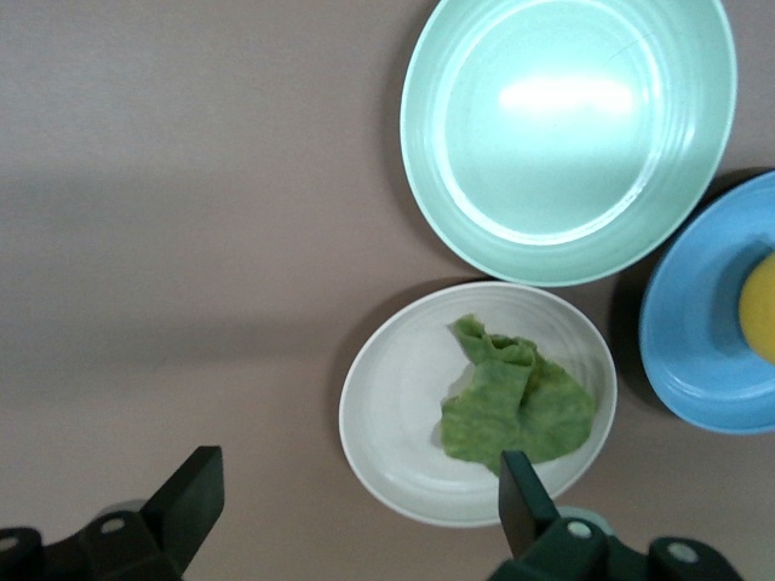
If this shot were displayed unmirrored, unlike a selfie preview, is the lemon on the right or left of the wrinkled dark green lettuce leaf?
=> right
Suppose a toss meant for the wrinkled dark green lettuce leaf hit the lemon instead. Did it go wide to the left or right of the target, as seen by the camera?
=> right
Cropping in from just one edge, from which edge, top or bottom, would the wrinkled dark green lettuce leaf survive longer than the lemon?
=> top
Which way should I slide the picture under the crop box to centre the blue plate located at column 706, row 374, left or right?
=> left
